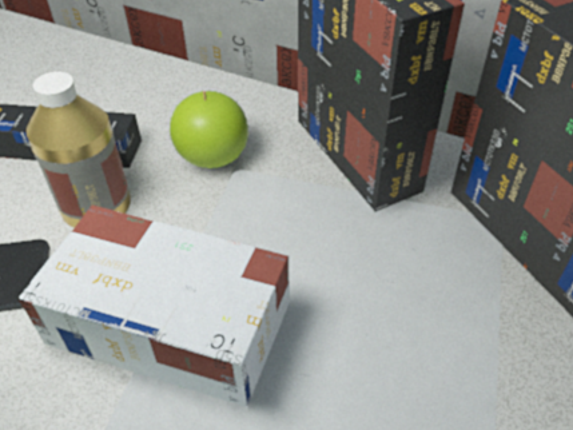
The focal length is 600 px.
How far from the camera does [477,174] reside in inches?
21.45

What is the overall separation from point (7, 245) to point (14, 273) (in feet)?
0.115

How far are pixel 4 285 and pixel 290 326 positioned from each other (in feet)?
0.801

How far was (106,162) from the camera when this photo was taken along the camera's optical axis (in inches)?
20.83

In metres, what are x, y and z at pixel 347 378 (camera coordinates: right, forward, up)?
(0.048, 0.461, -0.126)

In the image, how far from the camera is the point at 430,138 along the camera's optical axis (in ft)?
1.774

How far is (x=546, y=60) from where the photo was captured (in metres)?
0.424

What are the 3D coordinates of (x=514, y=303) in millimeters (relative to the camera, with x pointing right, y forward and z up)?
(196, 505, -76)

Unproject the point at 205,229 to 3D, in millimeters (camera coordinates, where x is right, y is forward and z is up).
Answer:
(-76, 568, -13)

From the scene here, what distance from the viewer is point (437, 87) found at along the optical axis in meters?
0.497

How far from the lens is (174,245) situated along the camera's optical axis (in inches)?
18.56

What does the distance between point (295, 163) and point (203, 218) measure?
0.118 metres

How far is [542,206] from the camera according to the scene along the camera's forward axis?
1.575 feet

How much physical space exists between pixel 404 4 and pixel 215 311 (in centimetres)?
26.6

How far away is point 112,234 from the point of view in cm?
48.0

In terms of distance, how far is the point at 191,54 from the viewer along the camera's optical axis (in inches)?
38.18
